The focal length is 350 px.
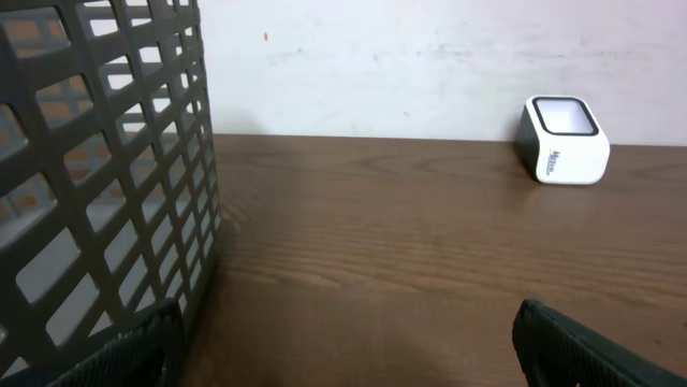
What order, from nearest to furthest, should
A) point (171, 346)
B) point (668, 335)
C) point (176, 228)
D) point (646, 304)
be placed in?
point (171, 346)
point (176, 228)
point (668, 335)
point (646, 304)

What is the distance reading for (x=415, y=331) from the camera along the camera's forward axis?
28.2 cm

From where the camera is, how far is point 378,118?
0.597 m

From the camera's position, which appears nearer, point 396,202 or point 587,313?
point 587,313

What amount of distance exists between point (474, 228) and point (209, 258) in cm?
28.2

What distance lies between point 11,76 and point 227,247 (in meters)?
0.287

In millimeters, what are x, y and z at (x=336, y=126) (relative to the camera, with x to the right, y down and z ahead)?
(-18, -119, 612)

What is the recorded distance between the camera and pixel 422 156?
0.550m

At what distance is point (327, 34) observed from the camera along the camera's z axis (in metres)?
0.535

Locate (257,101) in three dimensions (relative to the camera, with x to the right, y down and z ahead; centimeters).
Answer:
(-15.5, -16.0, 60.3)

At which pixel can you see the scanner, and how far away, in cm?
(565, 140), 44.6 cm

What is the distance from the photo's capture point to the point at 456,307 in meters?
0.301

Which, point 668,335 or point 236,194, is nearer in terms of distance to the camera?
point 668,335

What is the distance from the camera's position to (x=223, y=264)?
351 millimetres

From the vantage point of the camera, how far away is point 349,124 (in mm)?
607

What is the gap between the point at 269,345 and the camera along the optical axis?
27.3 centimetres

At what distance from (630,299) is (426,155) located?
1.044 feet

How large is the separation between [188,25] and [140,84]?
0.088 meters
